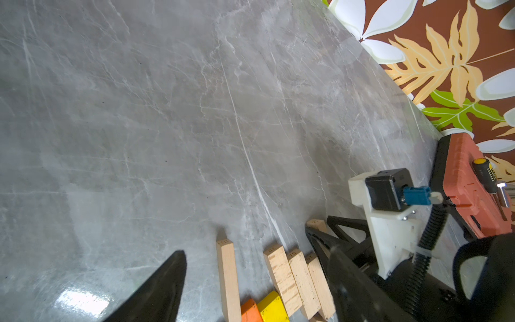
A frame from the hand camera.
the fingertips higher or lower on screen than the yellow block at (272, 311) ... Higher
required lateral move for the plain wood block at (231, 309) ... Left
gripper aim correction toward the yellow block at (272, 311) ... Right 2 cm; down 16 cm
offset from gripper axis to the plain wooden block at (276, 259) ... Right 3 cm; down 12 cm
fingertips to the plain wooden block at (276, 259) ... 15 cm
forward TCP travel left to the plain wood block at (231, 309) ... 4 cm
